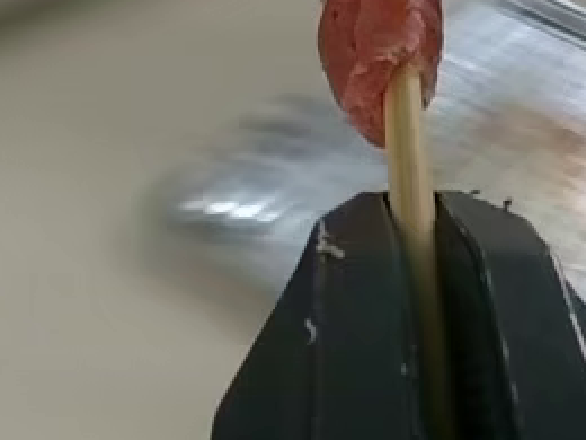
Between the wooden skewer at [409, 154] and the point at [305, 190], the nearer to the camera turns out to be the wooden skewer at [409, 154].
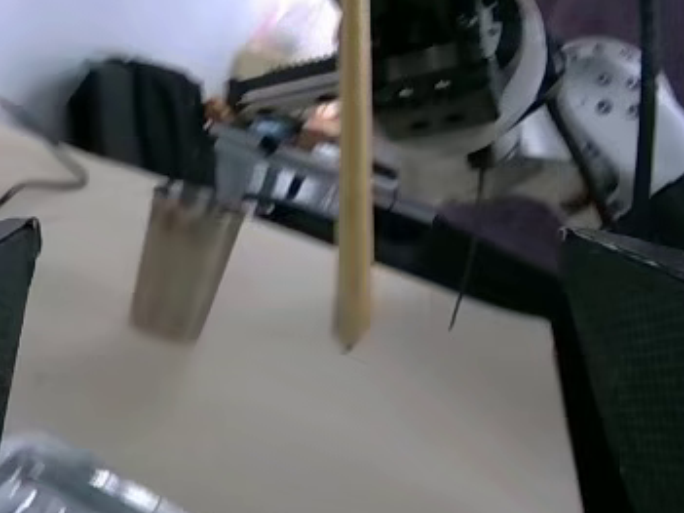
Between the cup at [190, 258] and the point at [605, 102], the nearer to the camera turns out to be the point at [605, 102].
